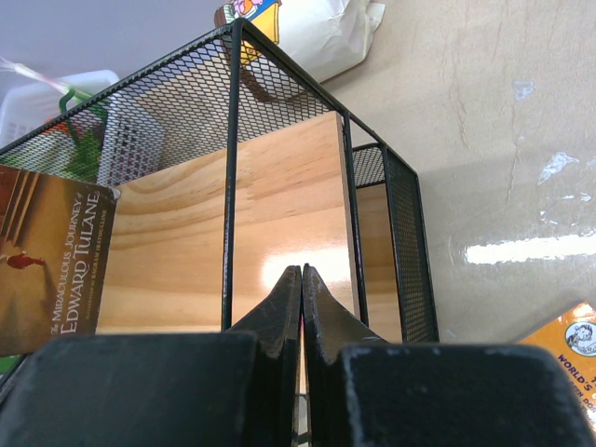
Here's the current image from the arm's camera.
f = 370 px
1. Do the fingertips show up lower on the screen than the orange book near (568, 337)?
No
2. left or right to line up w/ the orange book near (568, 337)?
Right
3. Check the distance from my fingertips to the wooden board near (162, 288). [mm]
About 151 millimeters
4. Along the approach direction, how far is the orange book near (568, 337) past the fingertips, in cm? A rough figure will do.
About 2 centimeters
